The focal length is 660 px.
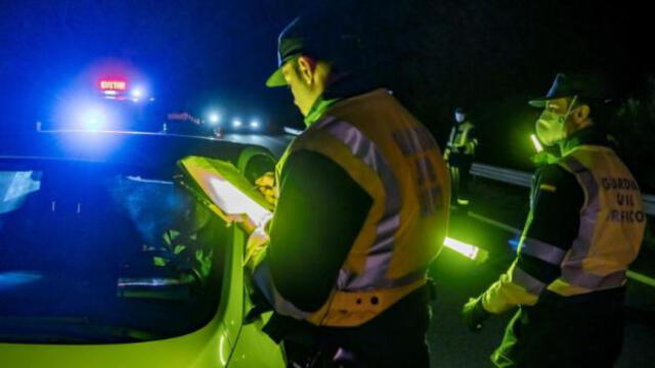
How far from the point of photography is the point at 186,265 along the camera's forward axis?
277 centimetres

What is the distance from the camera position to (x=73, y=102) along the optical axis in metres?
14.0

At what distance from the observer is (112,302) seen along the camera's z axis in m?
2.47

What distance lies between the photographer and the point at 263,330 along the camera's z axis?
2.01 m

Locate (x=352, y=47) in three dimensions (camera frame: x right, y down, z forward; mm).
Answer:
(75, -407, 1954)

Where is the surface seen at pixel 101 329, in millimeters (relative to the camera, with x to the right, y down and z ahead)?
(-776, 502, 2254)

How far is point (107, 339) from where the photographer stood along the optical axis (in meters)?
2.19

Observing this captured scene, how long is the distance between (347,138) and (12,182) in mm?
2593

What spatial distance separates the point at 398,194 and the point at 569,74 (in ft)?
5.03

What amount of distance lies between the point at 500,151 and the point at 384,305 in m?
23.5

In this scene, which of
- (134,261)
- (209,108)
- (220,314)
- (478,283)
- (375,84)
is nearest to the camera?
(375,84)

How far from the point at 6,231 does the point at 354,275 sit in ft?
6.97

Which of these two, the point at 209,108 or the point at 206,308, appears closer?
the point at 206,308

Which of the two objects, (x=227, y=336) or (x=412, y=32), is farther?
(x=412, y=32)

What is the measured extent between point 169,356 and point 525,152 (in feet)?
71.3

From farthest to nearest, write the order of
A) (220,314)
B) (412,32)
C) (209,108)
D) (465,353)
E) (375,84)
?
1. (412,32)
2. (209,108)
3. (465,353)
4. (220,314)
5. (375,84)

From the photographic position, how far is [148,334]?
224 cm

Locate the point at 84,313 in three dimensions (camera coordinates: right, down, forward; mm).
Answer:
(-883, 470, 2379)

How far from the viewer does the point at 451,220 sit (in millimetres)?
10961

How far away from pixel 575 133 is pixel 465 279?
14.5ft

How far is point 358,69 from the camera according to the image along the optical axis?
1.97m

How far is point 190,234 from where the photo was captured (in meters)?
3.16

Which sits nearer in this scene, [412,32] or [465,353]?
[465,353]
